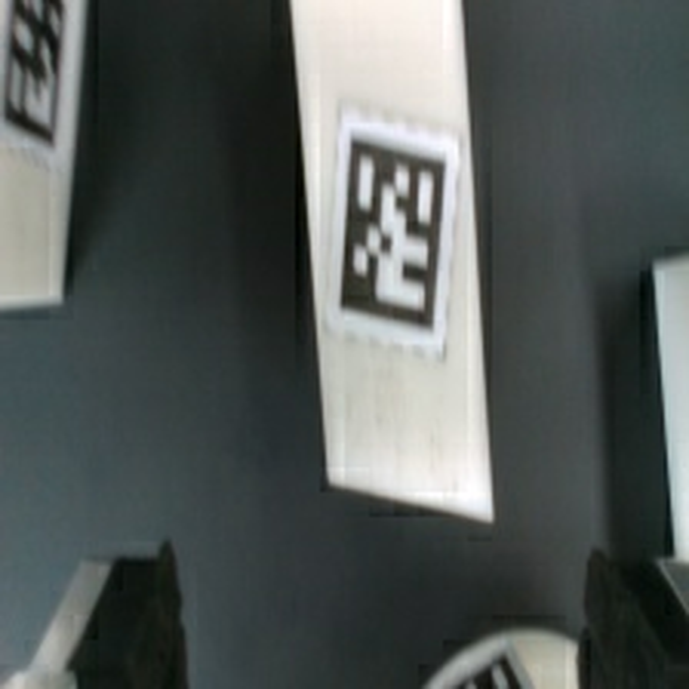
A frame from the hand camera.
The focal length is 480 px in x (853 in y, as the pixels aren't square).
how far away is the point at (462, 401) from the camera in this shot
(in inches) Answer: Somewhere near 4.1 in.
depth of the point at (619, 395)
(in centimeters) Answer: It's roughly 14.2 cm from the lens.
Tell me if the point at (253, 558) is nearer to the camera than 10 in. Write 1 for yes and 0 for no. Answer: 1
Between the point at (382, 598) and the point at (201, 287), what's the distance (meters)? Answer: It comes to 0.072 m.
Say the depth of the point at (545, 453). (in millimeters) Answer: 142 mm.
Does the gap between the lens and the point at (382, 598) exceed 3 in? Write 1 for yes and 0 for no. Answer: 1
